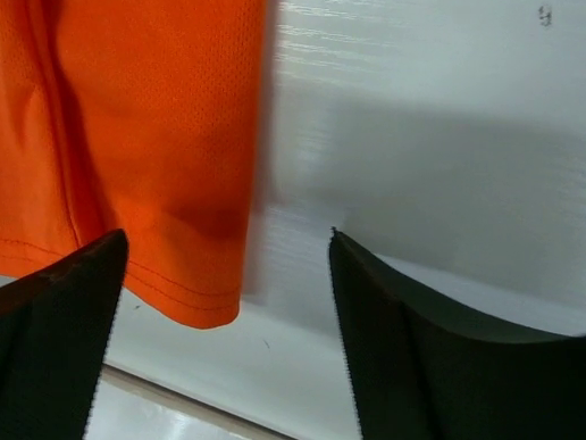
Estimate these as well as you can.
Question: In the direction the gripper is pointing, how far off is the orange cloth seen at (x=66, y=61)? A rough figure will do. Spell it out.
Answer: Five centimetres

Question: Are the gripper and the orange cloth aligned to within 5 centimetres?
Answer: No

